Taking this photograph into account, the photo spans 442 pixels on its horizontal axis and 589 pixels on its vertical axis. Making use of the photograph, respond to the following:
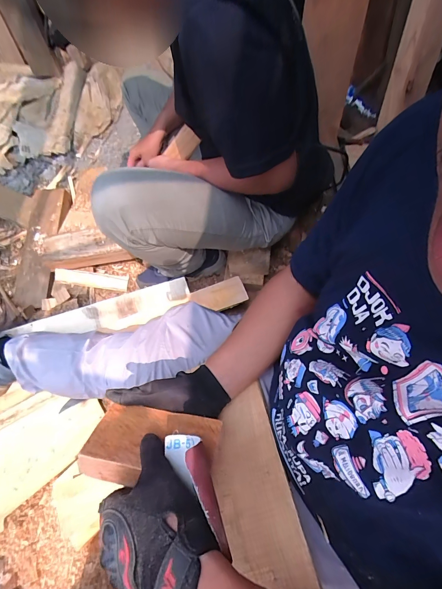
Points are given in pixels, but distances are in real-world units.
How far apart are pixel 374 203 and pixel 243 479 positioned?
358 mm

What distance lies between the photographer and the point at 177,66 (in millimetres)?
455

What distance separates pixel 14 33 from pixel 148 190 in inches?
63.81

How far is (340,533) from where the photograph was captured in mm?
323

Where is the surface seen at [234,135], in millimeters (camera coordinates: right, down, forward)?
(21, -242, 461)

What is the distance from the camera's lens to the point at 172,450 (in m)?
0.354

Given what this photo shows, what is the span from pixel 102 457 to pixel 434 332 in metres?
0.371

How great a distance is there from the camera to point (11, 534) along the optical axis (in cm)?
70.1

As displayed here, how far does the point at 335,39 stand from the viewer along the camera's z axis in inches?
33.10

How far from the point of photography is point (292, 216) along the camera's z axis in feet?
2.626

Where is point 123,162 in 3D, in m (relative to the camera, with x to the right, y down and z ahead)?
(-0.423, -0.570, 1.313)

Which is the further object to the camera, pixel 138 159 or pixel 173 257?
pixel 138 159

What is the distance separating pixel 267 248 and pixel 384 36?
2.840 ft

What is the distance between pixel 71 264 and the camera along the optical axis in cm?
97.3

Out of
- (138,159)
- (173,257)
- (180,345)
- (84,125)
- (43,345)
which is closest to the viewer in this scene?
(180,345)

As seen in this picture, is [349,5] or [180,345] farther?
[349,5]

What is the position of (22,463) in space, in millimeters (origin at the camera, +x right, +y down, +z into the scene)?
(-477, 405, 731)

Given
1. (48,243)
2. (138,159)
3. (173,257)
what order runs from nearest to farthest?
(173,257) → (138,159) → (48,243)

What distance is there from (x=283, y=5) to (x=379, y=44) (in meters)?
0.876

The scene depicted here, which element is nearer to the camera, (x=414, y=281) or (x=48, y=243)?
(x=414, y=281)

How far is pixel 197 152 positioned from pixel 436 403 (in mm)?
689

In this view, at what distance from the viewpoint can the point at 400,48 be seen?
3.014ft

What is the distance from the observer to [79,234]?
99.8cm
